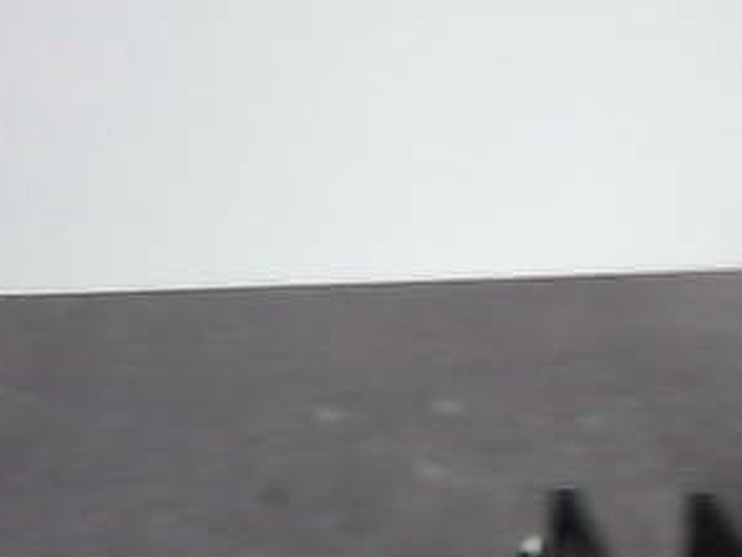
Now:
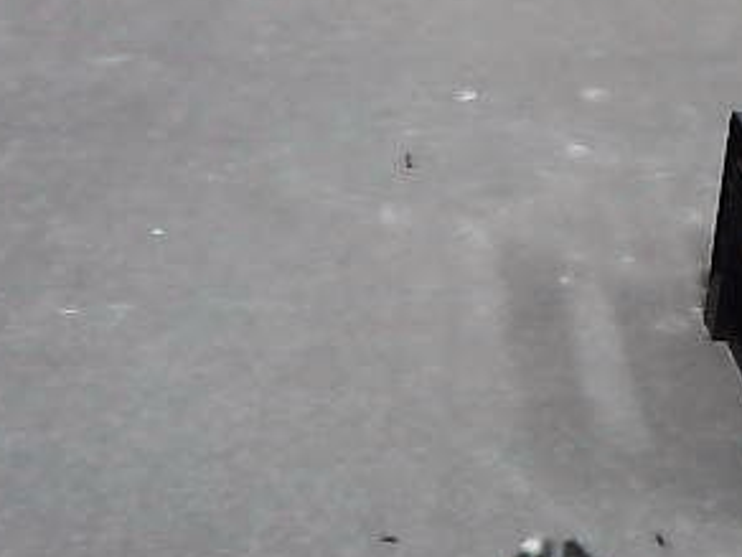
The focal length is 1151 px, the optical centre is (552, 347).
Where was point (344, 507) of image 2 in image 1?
out of view
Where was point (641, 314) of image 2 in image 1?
out of view
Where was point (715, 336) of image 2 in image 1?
out of view
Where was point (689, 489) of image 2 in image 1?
out of view
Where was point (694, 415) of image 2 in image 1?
out of view
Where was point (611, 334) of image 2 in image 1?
out of view
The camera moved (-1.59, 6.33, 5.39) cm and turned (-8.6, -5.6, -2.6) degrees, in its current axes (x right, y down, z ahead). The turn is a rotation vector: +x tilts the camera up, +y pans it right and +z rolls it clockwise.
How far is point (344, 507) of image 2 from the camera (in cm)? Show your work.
Same point in image 1: out of view, so can't triangulate
Depth ~ 31.1 cm
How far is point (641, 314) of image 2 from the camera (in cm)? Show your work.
Same point in image 1: out of view, so can't triangulate
Depth ~ 40.2 cm
